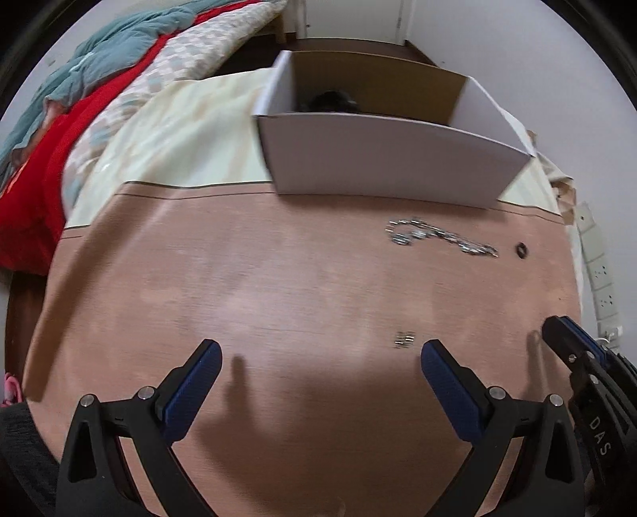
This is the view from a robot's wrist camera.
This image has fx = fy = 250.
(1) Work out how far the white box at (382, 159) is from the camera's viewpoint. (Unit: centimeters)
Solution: 13.4 cm.
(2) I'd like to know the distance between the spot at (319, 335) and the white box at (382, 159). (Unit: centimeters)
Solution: 11.1 cm.
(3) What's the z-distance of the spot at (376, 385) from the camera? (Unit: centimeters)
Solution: 12.5 cm.
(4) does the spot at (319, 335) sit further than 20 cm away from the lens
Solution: No.
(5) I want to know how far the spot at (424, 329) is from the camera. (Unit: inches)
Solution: 5.4 in.
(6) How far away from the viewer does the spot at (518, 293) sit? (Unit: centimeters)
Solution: 14.4 cm.
